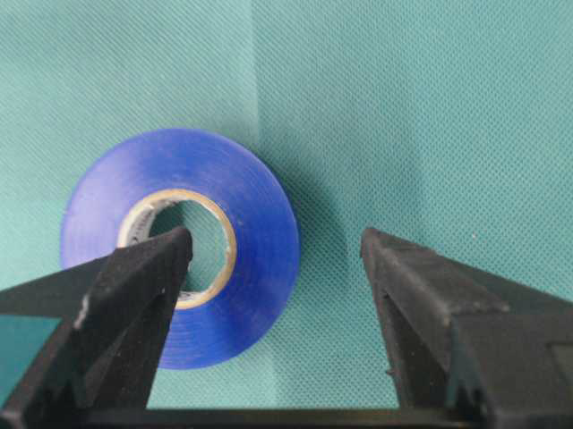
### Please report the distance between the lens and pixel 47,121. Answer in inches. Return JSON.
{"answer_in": 7.9}

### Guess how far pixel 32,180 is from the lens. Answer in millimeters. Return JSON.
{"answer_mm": 200}

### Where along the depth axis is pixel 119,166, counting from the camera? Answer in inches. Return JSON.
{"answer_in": 6.7}

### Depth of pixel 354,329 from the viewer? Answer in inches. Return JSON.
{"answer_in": 7.5}

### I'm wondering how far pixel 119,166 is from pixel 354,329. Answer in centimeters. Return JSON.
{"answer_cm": 9.0}

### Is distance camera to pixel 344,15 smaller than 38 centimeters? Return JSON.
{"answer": true}

